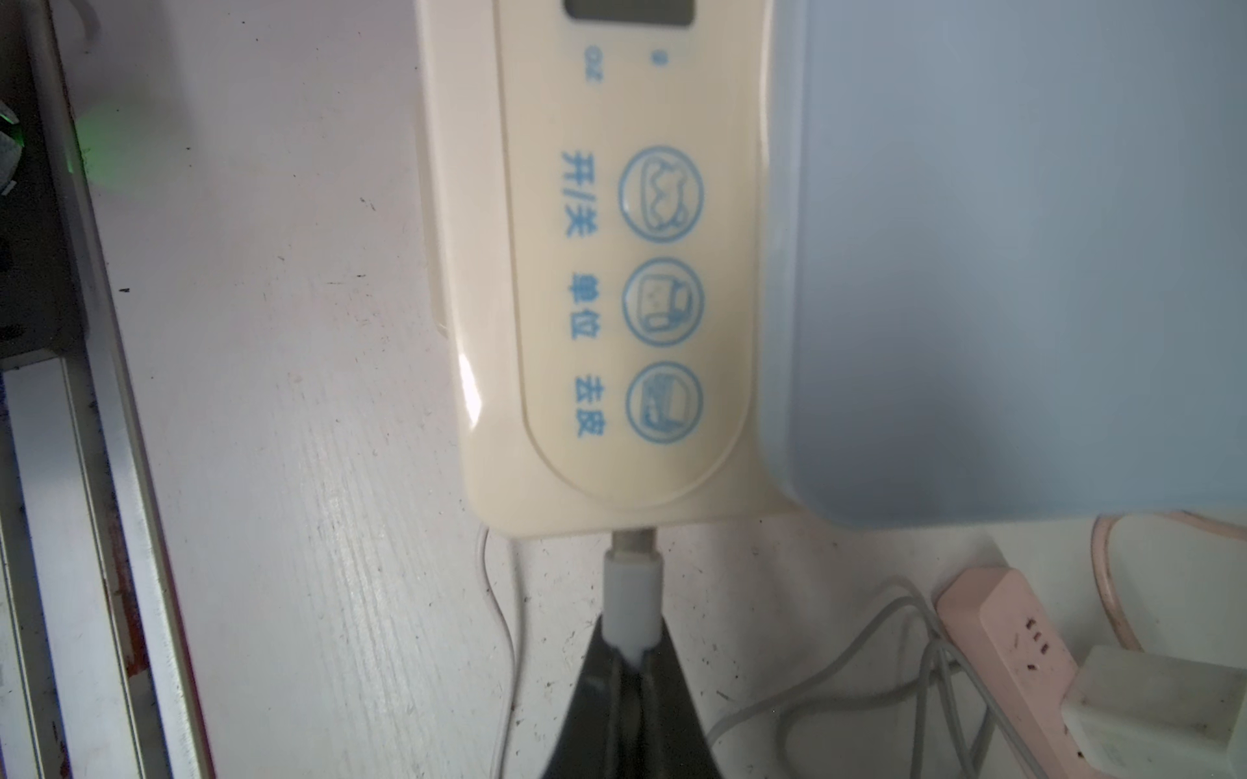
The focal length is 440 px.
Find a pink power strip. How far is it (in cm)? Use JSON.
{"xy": [989, 607], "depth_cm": 22.5}
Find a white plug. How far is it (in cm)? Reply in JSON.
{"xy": [1140, 737], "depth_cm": 18.5}
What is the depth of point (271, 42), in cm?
24.8
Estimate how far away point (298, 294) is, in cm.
22.2
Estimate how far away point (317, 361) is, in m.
0.22
